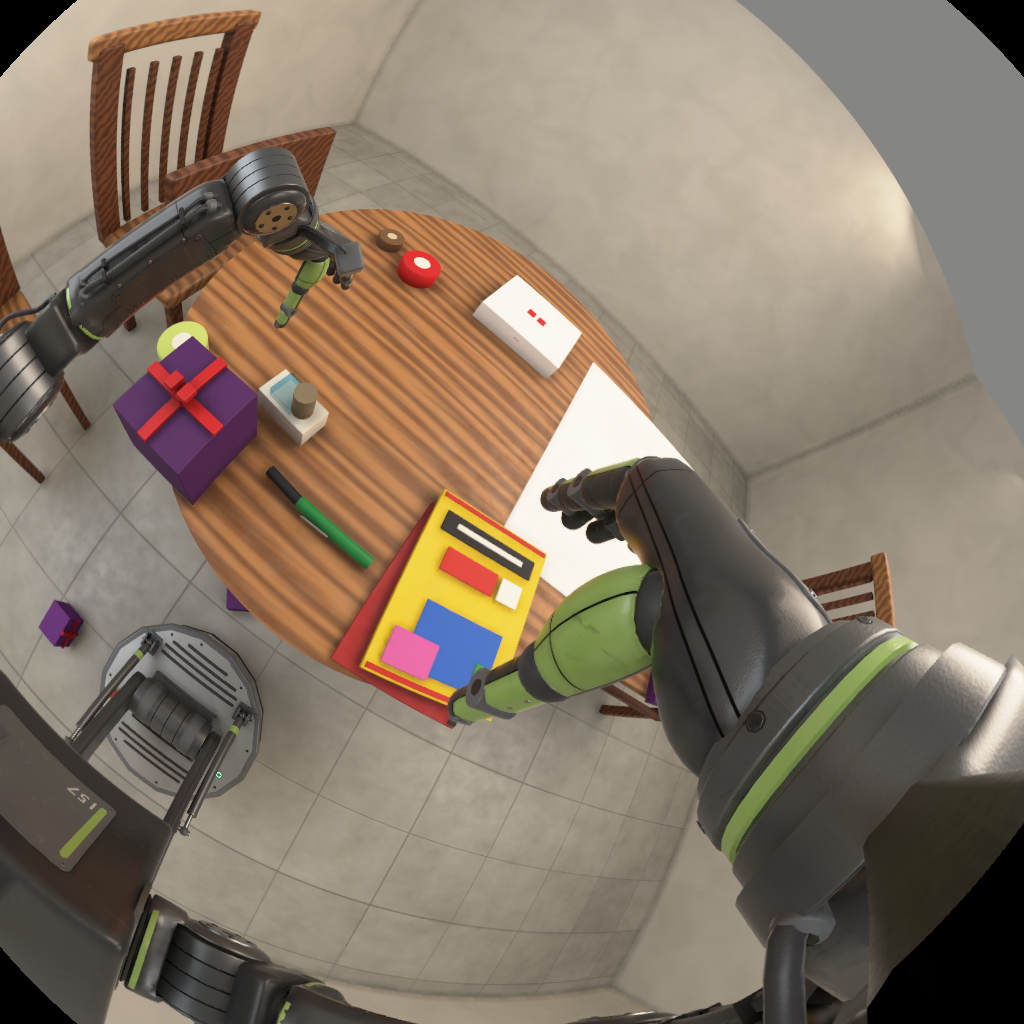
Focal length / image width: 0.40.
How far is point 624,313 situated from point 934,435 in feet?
9.093

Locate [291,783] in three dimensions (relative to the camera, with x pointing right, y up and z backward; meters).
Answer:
(-0.750, -0.924, -1.017)

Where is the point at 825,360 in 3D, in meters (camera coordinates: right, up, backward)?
(2.485, 1.201, -2.377)

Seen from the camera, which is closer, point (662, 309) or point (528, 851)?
point (528, 851)

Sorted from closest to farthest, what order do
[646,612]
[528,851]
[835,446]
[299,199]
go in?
[646,612], [299,199], [528,851], [835,446]

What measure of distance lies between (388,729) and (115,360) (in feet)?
6.084

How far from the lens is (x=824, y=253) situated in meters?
1.804

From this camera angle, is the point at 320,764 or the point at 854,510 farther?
the point at 854,510

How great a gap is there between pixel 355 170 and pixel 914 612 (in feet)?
15.391

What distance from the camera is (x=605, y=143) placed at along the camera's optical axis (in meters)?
1.919

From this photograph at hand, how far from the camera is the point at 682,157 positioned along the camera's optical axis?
1794 mm

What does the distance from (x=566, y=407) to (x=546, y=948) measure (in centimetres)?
248.8

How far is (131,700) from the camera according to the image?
1.975 feet

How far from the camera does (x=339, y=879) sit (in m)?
0.944

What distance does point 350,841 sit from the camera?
1.034m

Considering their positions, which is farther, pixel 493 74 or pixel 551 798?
pixel 493 74

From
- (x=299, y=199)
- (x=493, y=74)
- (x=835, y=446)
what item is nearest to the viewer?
(x=299, y=199)

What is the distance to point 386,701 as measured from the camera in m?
1.307

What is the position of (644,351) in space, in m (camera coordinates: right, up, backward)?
(1.130, 1.368, -3.143)

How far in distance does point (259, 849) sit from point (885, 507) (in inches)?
155.71

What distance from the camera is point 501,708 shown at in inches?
5.31

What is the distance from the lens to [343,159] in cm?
200.1

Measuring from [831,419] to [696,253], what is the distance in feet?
6.026
